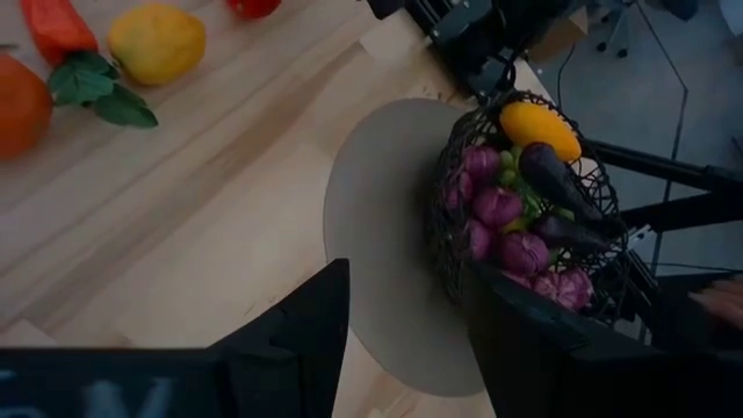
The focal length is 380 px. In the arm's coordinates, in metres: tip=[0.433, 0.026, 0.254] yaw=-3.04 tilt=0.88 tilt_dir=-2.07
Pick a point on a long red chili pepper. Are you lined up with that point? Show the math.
Long red chili pepper: pixel (63, 35)
Going straight down, the gripper lands at: (213, 321)
Gap right in the picture ≈ -0.138 m
Gap up in the picture ≈ 0.189 m
Picture right, in the arm's axes = (cos(yaw), sin(yaw)) = (cos(-3.04), sin(-3.04)) = (-0.995, -0.101)
Picture up, in the arm's axes = (-sin(yaw), cos(yaw)) = (0.101, -0.995)
Move = gap right × picture right + gap up × picture up = -0.138 × (-0.995, -0.101) + 0.189 × (0.101, -0.995) = (0.156, -0.174) m
Goal = tip + move = (0.433, 0.026) + (0.156, -0.174) = (0.589, -0.148) m
Length of the move = √(0.156² + (-0.174)²) = 0.234 m
Lined up (within 0.02 m)? 0.234 ≥ 0.02, so no
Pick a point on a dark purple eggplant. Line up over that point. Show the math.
Dark purple eggplant: pixel (546, 172)
Going straight down, the gripper lands at: (213, 321)
Gap right in the picture ≈ 0.272 m
Gap up in the picture ≈ 0.149 m
Picture right, in the arm's axes = (cos(yaw), sin(yaw)) = (cos(-3.04), sin(-3.04)) = (-0.995, -0.101)
Picture up, in the arm's axes = (-sin(yaw), cos(yaw)) = (0.101, -0.995)
Move = gap right × picture right + gap up × picture up = 0.272 × (-0.995, -0.101) + 0.149 × (0.101, -0.995) = (-0.256, -0.176) m
Goal = tip + move = (0.433, 0.026) + (-0.256, -0.176) = (0.177, -0.150) m
Length of the move = √((-0.256)² + (-0.176)²) = 0.311 m
Lined up to begin with (within 0.02 m)? 0.311 ≥ 0.02, so no
